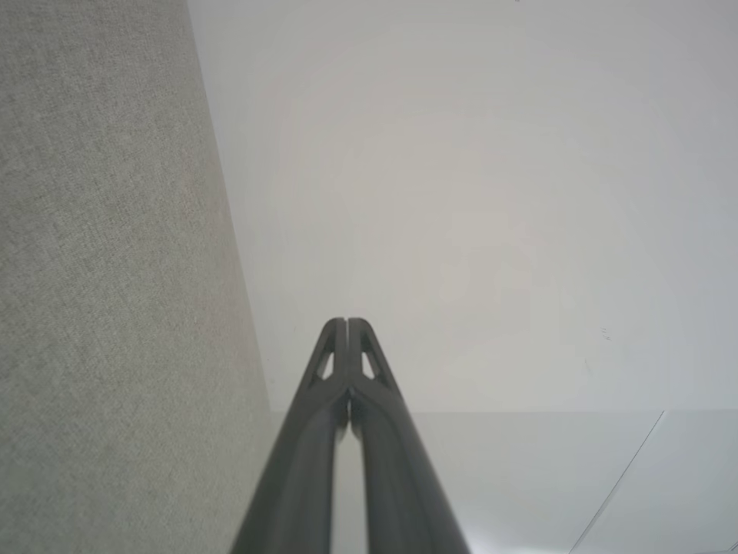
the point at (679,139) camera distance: 0.454 m
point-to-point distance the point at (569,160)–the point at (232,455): 0.522 m
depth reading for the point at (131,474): 0.212 m
